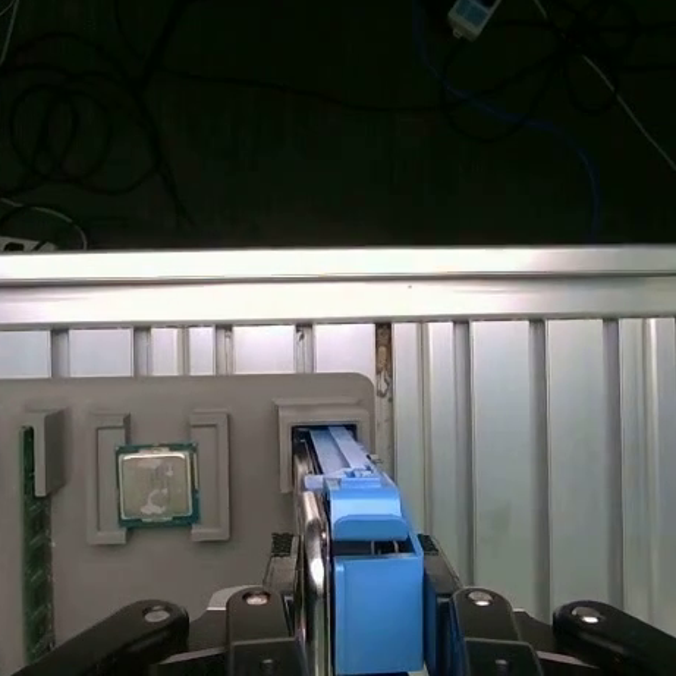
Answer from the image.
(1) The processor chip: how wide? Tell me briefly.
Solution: Probably around 34 millimetres.
